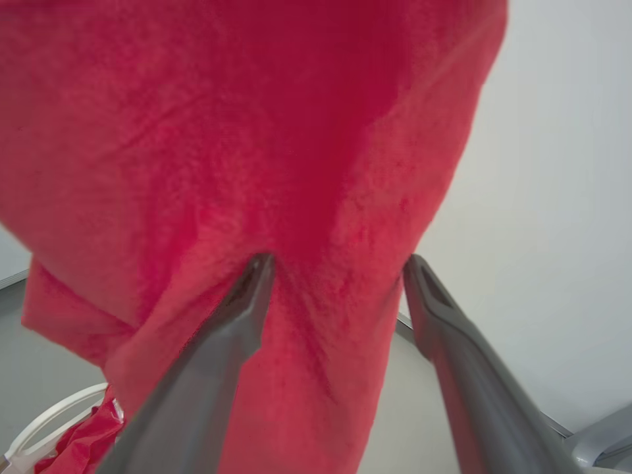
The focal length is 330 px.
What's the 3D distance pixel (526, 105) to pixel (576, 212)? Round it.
16 cm
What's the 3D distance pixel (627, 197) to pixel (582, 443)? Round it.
45 cm
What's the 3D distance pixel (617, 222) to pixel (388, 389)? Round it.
47 cm
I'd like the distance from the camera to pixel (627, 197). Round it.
39 cm
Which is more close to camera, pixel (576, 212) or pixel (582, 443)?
pixel (576, 212)
